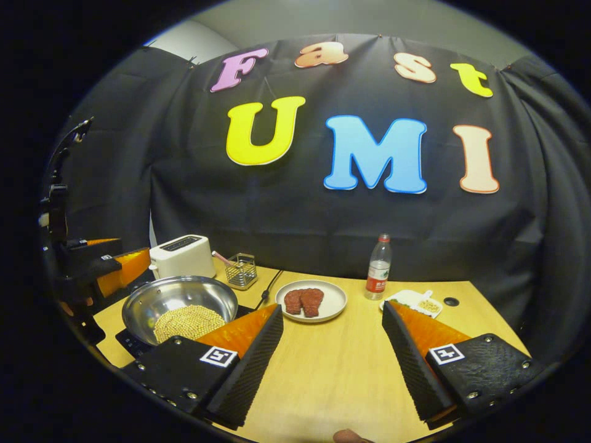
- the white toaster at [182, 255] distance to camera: 51.3 cm
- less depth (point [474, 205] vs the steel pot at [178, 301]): the steel pot at [178, 301]
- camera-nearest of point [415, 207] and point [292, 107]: point [415, 207]
